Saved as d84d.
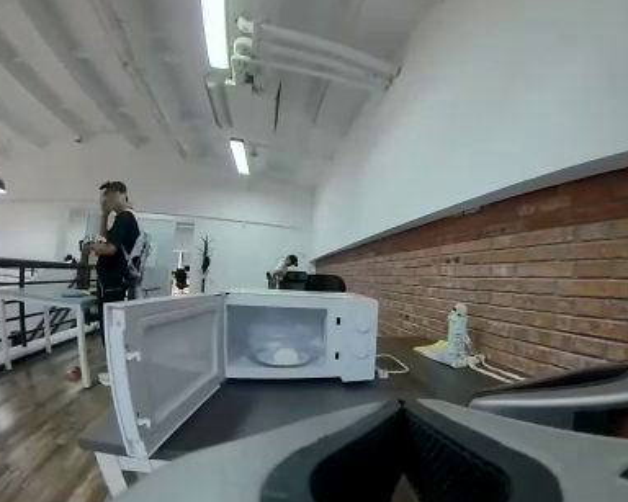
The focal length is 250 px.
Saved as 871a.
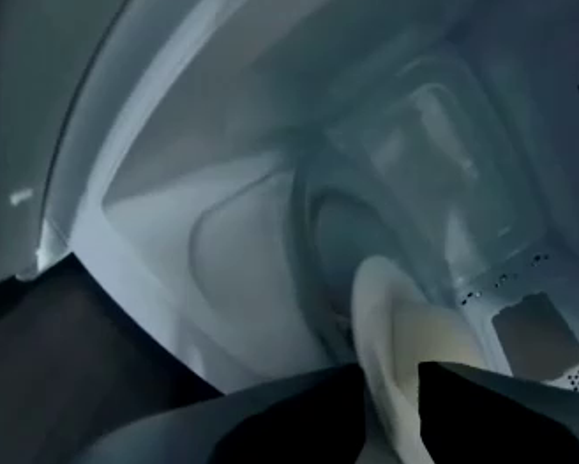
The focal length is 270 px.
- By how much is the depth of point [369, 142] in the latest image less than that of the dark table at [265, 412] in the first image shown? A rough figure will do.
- 21 centimetres.
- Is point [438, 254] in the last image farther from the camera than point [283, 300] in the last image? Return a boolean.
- True
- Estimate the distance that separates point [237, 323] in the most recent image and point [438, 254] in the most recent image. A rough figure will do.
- Approx. 31 centimetres.
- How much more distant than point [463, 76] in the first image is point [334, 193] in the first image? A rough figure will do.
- Approx. 252 centimetres.
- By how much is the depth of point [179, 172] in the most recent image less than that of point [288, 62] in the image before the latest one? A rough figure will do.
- 184 centimetres.
